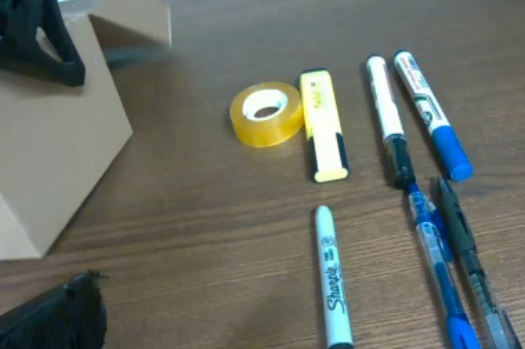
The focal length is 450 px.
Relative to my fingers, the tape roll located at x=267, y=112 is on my left.
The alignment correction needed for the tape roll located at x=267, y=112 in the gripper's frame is 4.6 cm to the left and 5.9 cm down.
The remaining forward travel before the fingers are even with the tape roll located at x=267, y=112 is 25.0 cm.
